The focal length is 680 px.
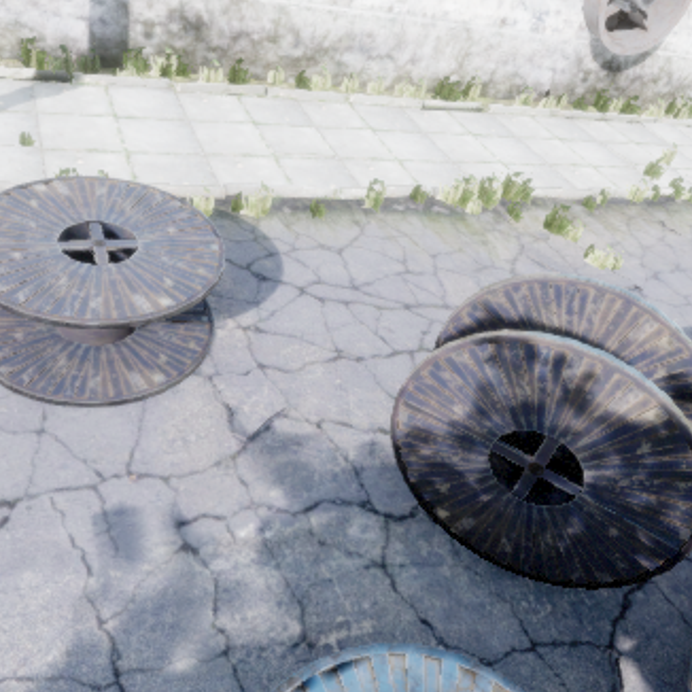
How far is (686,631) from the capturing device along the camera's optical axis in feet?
17.3

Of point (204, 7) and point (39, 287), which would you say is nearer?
point (39, 287)

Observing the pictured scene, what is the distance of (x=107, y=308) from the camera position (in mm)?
5048

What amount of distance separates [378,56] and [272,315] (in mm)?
7139

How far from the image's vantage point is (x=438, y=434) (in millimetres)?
4875

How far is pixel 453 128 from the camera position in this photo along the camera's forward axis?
11.7 metres

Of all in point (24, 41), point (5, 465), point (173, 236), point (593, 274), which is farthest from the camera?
point (24, 41)

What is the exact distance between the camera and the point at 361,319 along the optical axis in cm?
711

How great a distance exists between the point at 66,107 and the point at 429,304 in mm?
5667

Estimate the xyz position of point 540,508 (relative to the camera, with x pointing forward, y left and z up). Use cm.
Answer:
(480, -134, -110)

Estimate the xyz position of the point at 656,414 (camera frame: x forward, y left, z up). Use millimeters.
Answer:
(3996, -1806, -384)

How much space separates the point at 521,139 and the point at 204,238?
8074 millimetres

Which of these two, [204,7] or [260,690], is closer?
[260,690]

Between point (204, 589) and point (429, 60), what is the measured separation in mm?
10639

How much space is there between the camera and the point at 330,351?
6.62 metres

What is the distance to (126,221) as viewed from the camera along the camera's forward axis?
5902 millimetres

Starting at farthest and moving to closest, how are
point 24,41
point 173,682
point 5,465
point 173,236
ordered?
point 24,41, point 173,236, point 5,465, point 173,682

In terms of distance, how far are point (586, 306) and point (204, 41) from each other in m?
8.36

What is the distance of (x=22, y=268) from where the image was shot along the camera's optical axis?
16.8ft

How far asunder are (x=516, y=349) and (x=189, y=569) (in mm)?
2610

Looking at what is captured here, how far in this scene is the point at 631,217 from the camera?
10656 mm

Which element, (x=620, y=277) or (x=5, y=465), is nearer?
(x=5, y=465)

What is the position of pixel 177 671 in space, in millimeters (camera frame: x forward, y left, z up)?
(4197, 1007, -1918)
